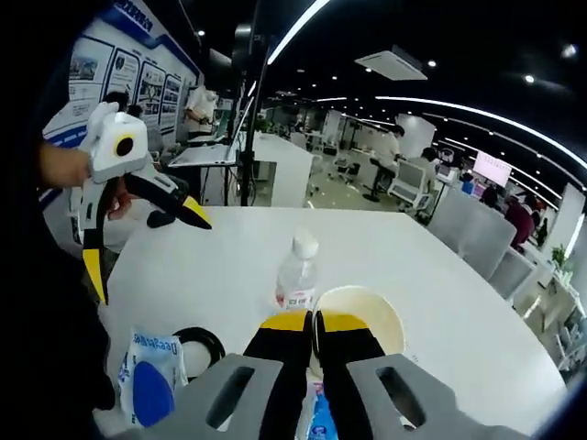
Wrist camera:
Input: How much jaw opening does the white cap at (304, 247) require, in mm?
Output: 42
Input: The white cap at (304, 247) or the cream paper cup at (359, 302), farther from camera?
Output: white cap
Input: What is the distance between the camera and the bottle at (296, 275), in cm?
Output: 29.3
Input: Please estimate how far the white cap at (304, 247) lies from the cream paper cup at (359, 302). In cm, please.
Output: 15.9
